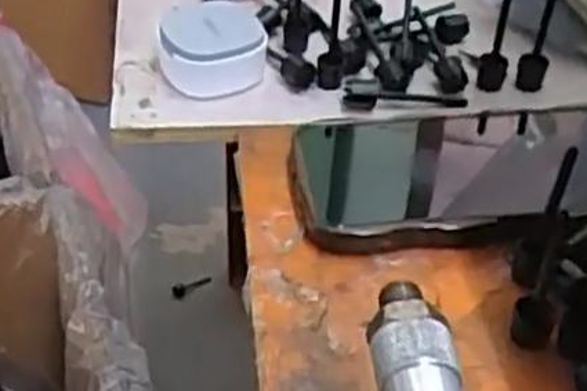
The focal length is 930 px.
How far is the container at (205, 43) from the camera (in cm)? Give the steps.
Edge pixels: (156, 47), (266, 47)
Actual span: about 5.9 cm
Span in pixels = 266 - 156 = 110 px
Depth = focal length * actual span / span in pixels = 930 * 5.9 / 110 = 49.9 cm
